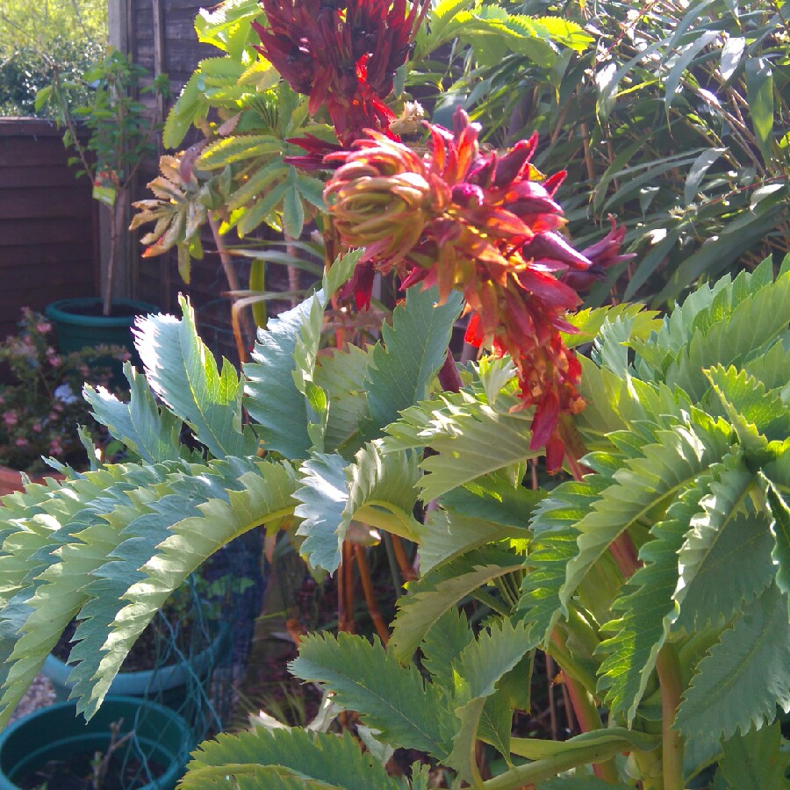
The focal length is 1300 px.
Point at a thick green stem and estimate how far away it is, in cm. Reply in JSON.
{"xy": [585, 711], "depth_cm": 117.3}
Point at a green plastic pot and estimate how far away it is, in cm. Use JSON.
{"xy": [93, 323], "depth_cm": 418.0}
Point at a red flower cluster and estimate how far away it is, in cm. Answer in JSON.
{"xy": [475, 251], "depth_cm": 85.8}
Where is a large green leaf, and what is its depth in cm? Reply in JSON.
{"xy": [190, 556], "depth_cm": 96.7}
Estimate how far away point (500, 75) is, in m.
2.005
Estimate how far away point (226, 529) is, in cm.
98.8
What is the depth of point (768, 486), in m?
0.868
